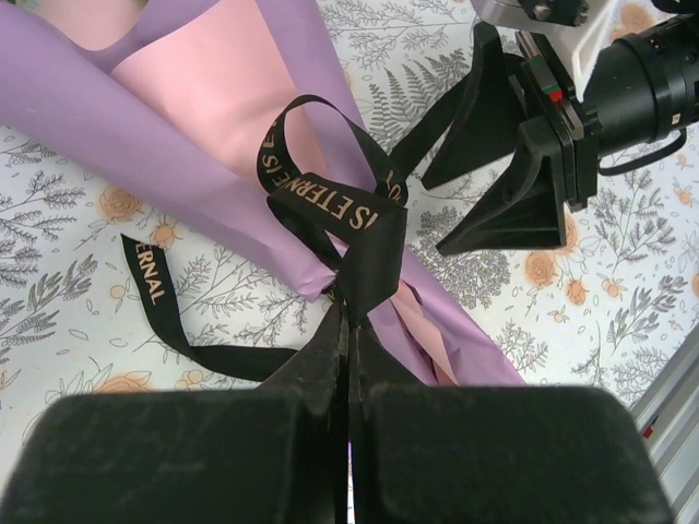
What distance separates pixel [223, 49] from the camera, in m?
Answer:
0.256 m.
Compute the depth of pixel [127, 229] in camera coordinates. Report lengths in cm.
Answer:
Estimated at 29.7 cm.
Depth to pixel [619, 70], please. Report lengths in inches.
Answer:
Close to 8.2 in.
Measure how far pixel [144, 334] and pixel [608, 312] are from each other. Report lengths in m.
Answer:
It comes to 0.372 m.
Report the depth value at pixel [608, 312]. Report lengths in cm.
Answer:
Estimated at 36.7 cm.
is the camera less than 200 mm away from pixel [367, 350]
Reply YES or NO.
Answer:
YES.
